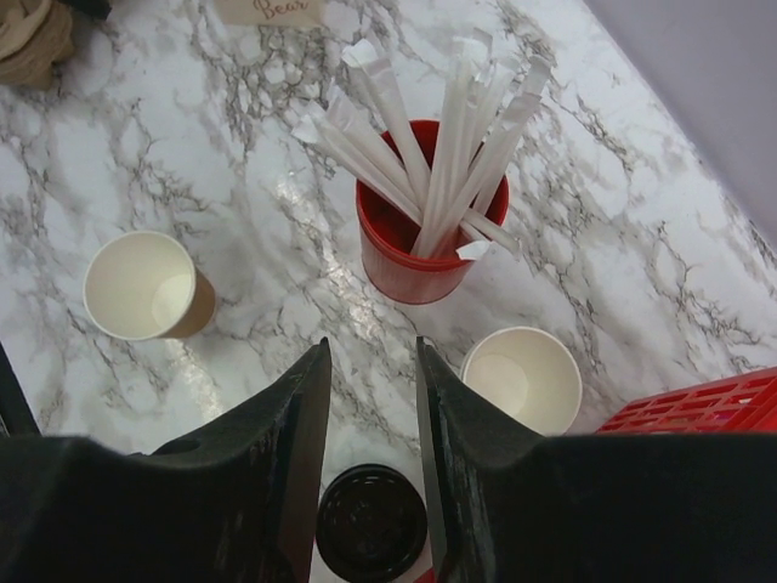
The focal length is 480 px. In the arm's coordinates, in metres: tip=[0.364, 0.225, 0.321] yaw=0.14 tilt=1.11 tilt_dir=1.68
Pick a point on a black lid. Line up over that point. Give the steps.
Black lid: at (370, 528)
Going straight down, the gripper lands at: (371, 393)
Offset right in the picture ~ -0.002 m
Offset up in the picture ~ -0.112 m
Picture right, in the arm's axes = (cos(yaw), sin(yaw)) = (cos(0.14), sin(0.14)) = (0.990, 0.140)
Picture up, in the arm's axes = (-sin(yaw), cos(yaw)) = (-0.140, 0.990)
Move = offset right * picture right + offset up * picture up = -0.002 * (0.990, 0.140) + (-0.112) * (-0.140, 0.990) = (0.014, -0.111) m
Goal = tip + move = (0.364, 0.225) + (0.014, -0.111) = (0.378, 0.114) m
Length of the move = sqrt(0.014**2 + (-0.111)**2) = 0.112 m
Lined up before moving (within 0.02 m)? 0.112 >= 0.02, so no
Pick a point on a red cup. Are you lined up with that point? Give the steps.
Red cup: at (408, 278)
Going straight down, the gripper lands at: (371, 393)
Offset right in the picture ~ 0.029 m
Offset up in the picture ~ 0.083 m
Picture right, in the arm's axes = (cos(yaw), sin(yaw)) = (cos(0.14), sin(0.14)) = (0.990, 0.140)
Picture up, in the arm's axes = (-sin(yaw), cos(yaw)) = (-0.140, 0.990)
Move = offset right * picture right + offset up * picture up = 0.029 * (0.990, 0.140) + 0.083 * (-0.140, 0.990) = (0.017, 0.086) m
Goal = tip + move = (0.364, 0.225) + (0.017, 0.086) = (0.381, 0.311) m
Length of the move = sqrt(0.017**2 + 0.086**2) = 0.088 m
Lined up (within 0.02 m)? 0.088 >= 0.02, so no
